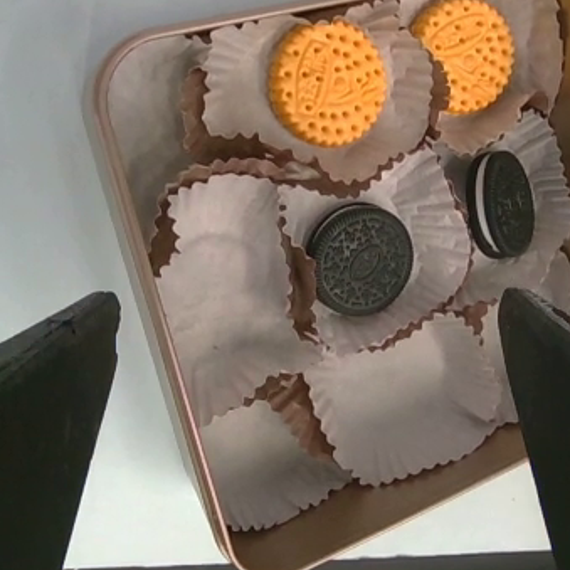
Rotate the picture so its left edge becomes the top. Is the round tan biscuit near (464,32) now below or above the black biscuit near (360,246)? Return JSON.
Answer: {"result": "below"}
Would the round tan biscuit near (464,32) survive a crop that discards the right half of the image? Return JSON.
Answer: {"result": "no"}
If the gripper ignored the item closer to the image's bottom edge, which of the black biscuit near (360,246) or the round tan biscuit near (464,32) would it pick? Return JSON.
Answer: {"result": "the round tan biscuit"}
